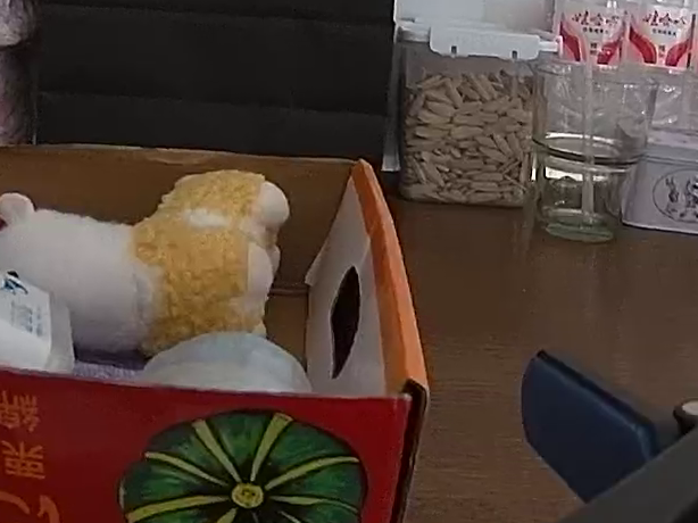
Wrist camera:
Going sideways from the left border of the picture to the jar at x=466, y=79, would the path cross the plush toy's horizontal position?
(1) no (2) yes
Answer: 2
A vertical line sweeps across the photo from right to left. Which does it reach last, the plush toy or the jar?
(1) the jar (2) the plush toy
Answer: 2
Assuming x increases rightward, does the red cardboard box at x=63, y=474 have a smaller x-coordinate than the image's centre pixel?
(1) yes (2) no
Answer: 1
